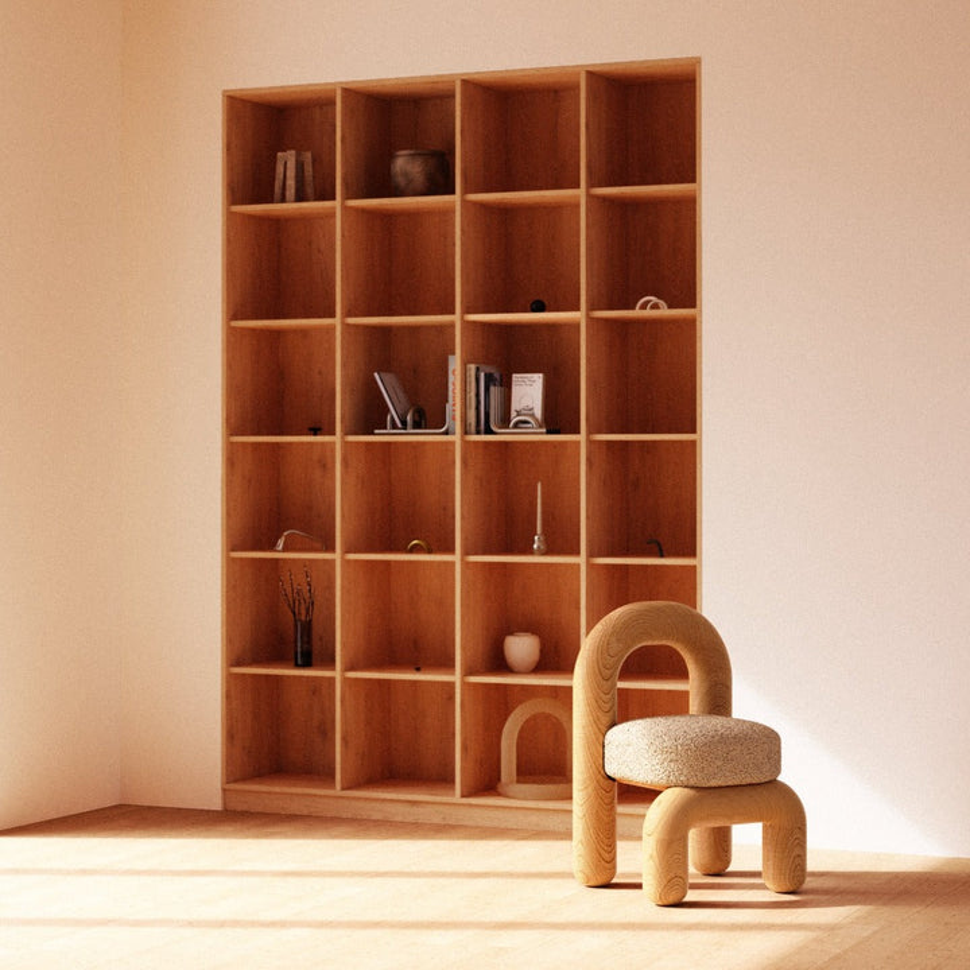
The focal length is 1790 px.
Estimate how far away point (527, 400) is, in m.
6.70
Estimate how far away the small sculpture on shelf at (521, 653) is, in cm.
673.4
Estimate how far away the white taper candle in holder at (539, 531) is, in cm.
665.2
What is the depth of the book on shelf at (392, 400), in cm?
684.8
